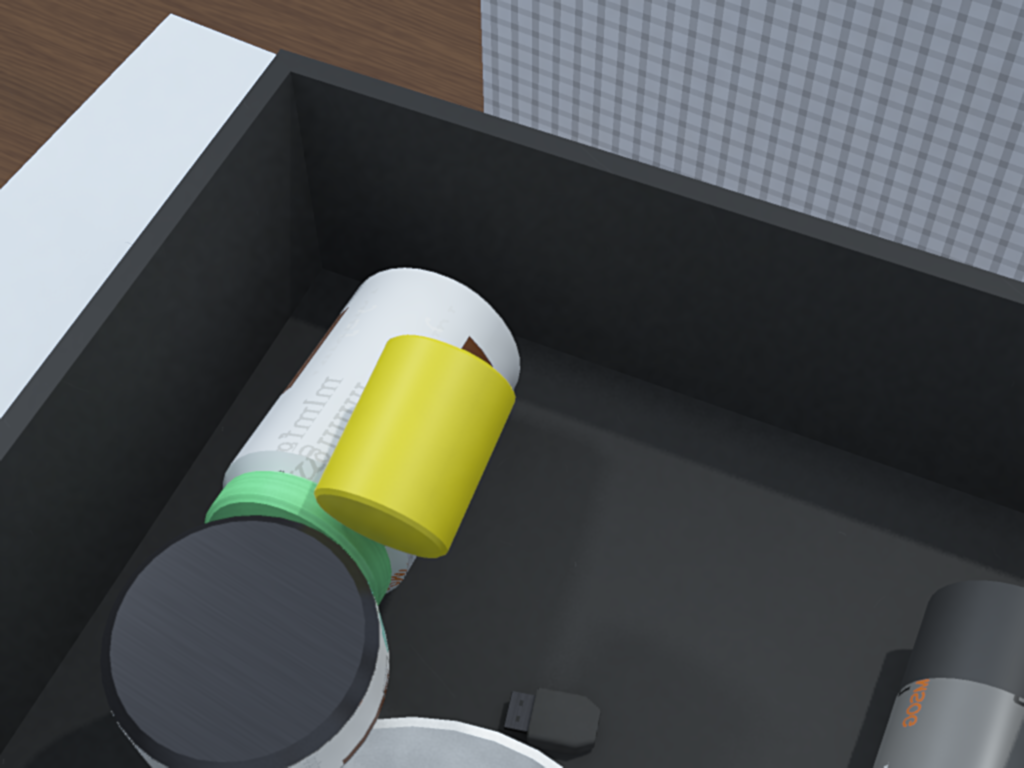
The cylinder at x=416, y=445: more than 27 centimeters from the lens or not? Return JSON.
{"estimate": true}
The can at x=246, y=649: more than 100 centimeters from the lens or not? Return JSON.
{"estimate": false}
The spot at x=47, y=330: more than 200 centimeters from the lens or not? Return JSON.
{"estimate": false}
